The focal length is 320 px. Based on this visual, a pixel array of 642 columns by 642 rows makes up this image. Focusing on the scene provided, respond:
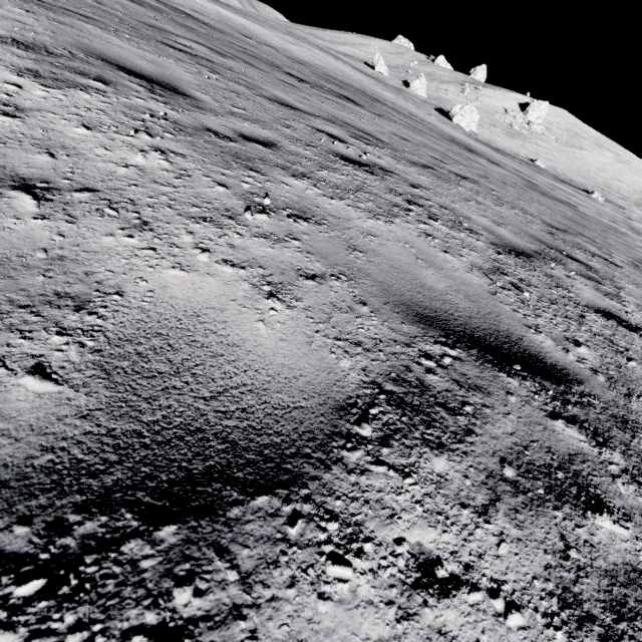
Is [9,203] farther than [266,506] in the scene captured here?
Yes

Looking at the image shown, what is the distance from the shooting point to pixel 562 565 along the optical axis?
965 millimetres

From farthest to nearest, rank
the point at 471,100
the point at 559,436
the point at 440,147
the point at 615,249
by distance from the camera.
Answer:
the point at 471,100, the point at 440,147, the point at 615,249, the point at 559,436

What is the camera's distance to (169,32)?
6.71 metres

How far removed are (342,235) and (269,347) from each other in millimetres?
1232

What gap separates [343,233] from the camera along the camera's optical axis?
2203mm

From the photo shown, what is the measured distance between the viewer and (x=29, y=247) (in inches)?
46.2

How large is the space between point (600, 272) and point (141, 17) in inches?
401

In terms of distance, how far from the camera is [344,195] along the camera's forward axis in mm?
2822

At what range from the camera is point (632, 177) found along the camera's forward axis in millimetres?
51938

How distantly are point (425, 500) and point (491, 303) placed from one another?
171cm

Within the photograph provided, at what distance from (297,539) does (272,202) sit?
1.91 m

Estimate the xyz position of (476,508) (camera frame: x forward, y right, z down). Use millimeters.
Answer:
(1008, 490, 587)

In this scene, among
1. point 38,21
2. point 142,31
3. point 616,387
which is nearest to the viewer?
point 616,387

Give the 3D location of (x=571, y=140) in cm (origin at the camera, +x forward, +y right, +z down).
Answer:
(5234, 4081, -2936)

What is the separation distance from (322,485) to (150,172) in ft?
6.31

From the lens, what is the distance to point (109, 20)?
516 cm

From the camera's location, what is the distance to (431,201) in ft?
12.9

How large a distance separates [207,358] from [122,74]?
3462 millimetres

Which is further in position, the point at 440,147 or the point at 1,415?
the point at 440,147

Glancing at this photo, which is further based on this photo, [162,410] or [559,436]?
[559,436]

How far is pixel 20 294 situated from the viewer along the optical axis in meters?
1.03

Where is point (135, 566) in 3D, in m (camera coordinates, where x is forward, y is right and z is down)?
(0.66, -0.38, 0.51)
